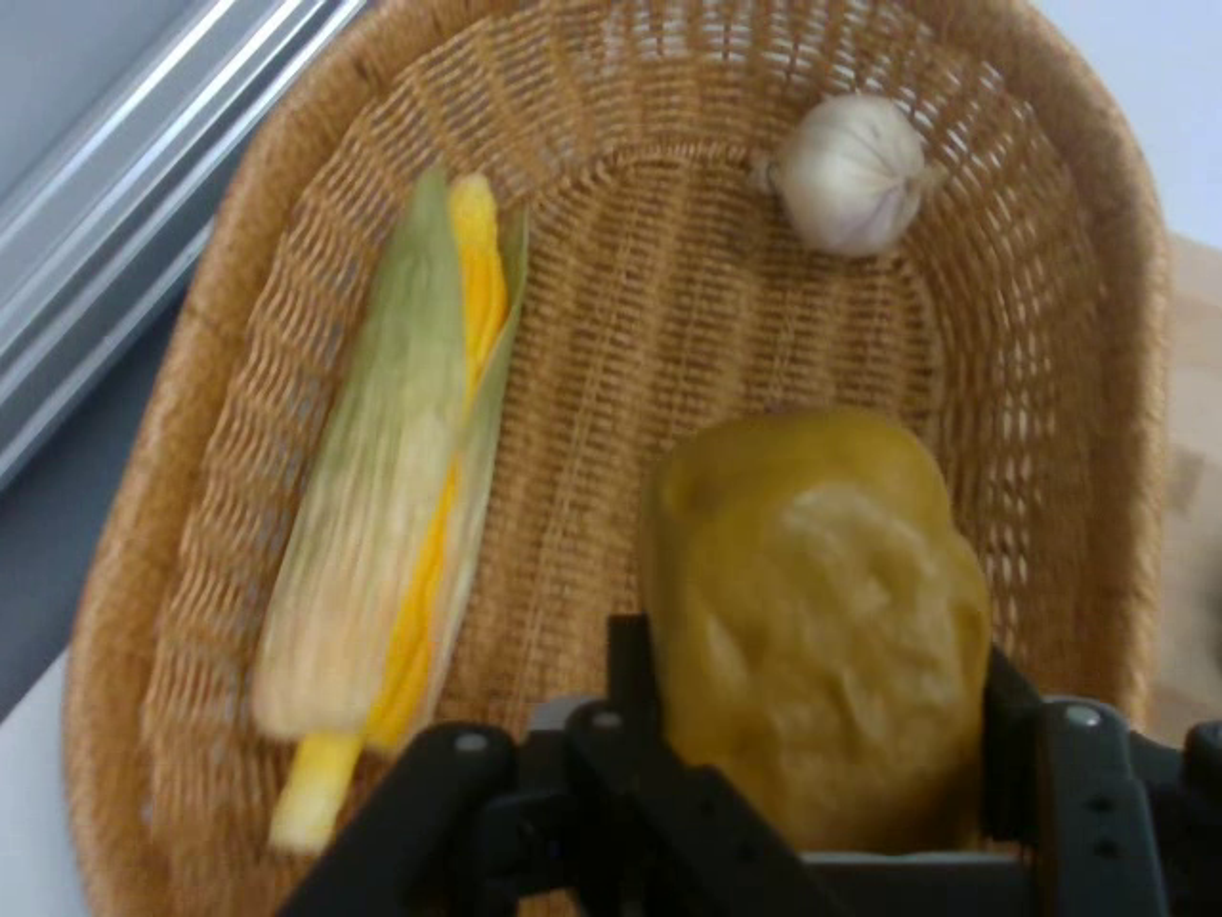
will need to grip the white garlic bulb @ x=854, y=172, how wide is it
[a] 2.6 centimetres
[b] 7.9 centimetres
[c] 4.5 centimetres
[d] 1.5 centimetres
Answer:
c
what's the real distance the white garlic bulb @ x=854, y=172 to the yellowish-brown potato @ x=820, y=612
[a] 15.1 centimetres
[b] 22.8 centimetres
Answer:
b
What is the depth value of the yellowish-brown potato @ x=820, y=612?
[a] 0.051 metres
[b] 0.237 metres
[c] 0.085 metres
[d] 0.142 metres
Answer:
d
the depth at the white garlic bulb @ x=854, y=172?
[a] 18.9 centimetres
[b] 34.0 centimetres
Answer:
b
